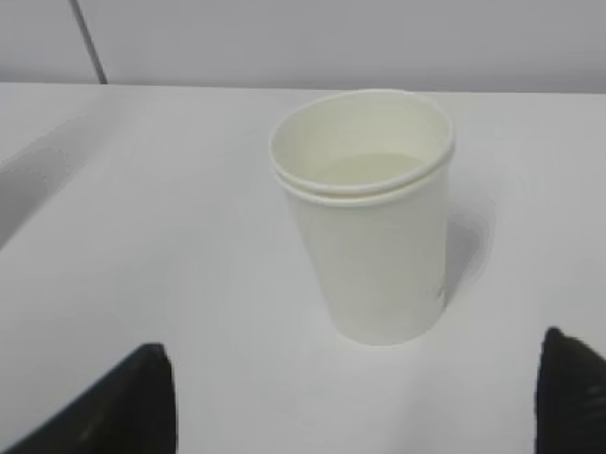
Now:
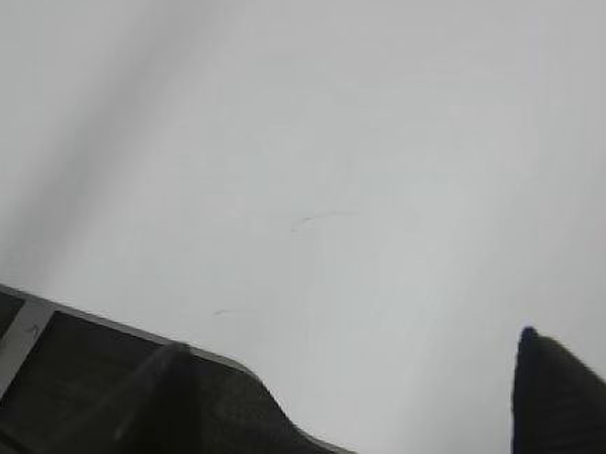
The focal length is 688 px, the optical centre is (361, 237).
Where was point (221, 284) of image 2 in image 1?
out of view
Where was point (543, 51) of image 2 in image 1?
out of view
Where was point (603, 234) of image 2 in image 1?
out of view
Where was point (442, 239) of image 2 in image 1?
out of view
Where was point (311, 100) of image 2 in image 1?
out of view
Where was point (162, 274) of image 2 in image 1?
out of view
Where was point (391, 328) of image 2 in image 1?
out of view
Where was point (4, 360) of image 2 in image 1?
out of view
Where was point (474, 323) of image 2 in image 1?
out of view
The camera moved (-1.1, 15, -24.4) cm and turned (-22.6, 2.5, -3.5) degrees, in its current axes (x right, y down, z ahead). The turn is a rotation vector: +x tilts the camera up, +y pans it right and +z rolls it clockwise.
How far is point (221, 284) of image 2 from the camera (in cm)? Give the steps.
In image 1: out of view, so can't triangulate
Depth by eye ≈ 39.6 cm
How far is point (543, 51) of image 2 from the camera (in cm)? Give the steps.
In image 1: out of view, so can't triangulate
Depth by eye ≈ 46.4 cm
